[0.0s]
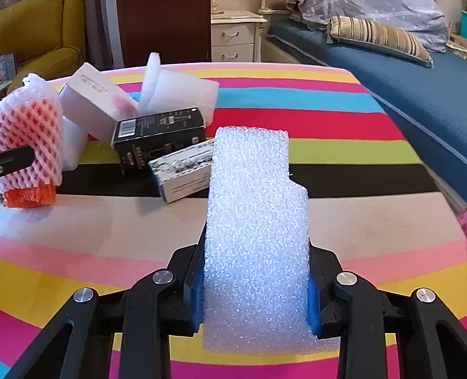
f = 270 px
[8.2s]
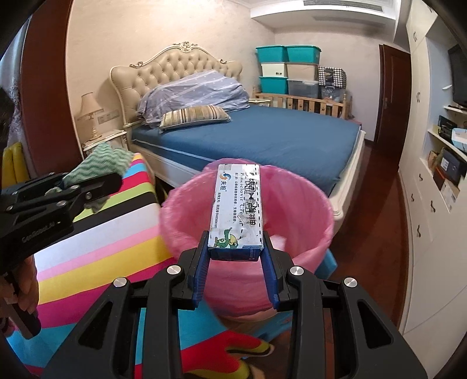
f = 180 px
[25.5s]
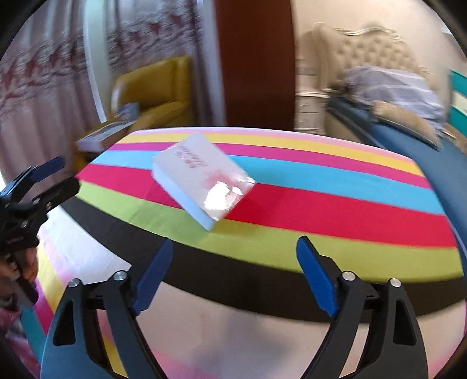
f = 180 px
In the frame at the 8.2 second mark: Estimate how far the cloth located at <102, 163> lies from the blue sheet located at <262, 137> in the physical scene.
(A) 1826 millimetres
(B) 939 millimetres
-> B
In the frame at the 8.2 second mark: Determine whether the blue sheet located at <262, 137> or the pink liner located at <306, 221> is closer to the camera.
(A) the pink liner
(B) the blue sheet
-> A
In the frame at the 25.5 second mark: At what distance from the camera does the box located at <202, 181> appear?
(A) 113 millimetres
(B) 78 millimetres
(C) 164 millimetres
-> C
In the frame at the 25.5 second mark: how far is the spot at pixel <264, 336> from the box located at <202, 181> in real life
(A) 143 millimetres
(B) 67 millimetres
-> A
